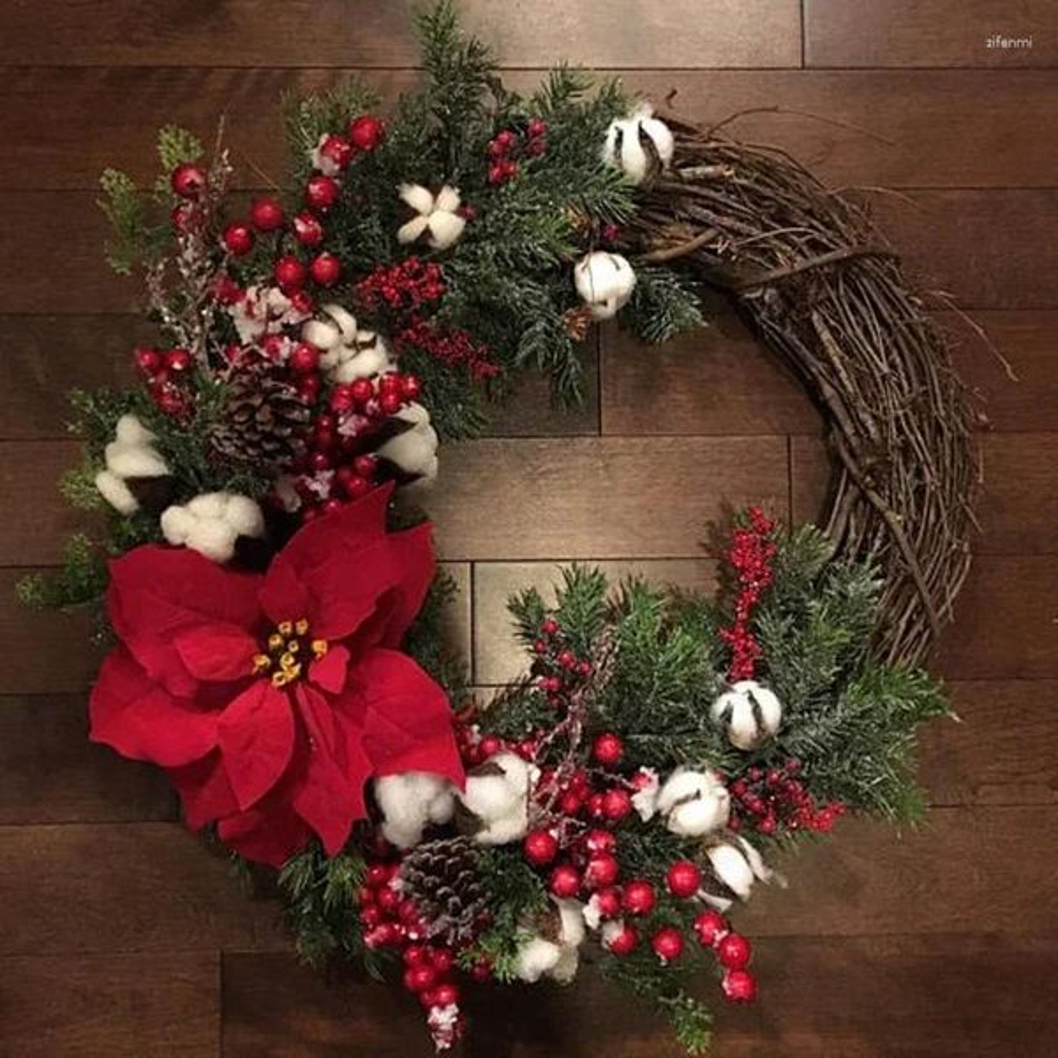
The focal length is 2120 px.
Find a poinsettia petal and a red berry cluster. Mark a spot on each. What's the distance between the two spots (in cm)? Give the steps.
Poinsettia petal: pixel (332, 787), depth: about 139.0 cm
Red berry cluster: pixel (408, 942), depth: about 142.2 cm
Offset in the image plane: about 11.8 cm
Depth offset = 142.2 - 139.0 = 3.2 cm
Straight-line distance = sqrt(offset in the image plane^2 + depth offset^2) = sqrt(11.8^2 + 3.2^2) = 12.2 cm
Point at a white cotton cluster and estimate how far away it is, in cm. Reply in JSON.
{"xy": [212, 524], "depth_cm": 136.3}
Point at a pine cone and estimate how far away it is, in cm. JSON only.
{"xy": [445, 887], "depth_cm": 138.4}
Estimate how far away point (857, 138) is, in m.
1.647
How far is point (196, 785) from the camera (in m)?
1.416
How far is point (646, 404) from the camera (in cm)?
162.4
